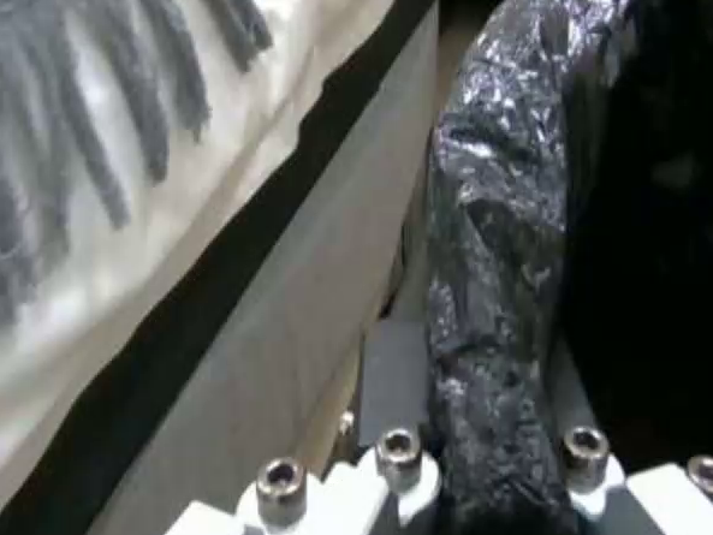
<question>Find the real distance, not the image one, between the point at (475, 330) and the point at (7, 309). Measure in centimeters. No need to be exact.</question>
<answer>27 cm</answer>
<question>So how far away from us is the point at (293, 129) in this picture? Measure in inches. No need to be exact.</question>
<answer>23 in</answer>
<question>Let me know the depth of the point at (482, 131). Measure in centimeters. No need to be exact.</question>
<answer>12 cm</answer>
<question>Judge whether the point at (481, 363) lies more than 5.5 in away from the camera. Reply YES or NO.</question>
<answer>NO</answer>
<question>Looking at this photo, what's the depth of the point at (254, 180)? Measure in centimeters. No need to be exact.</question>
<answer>53 cm</answer>
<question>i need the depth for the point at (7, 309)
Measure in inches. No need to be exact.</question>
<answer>12 in</answer>
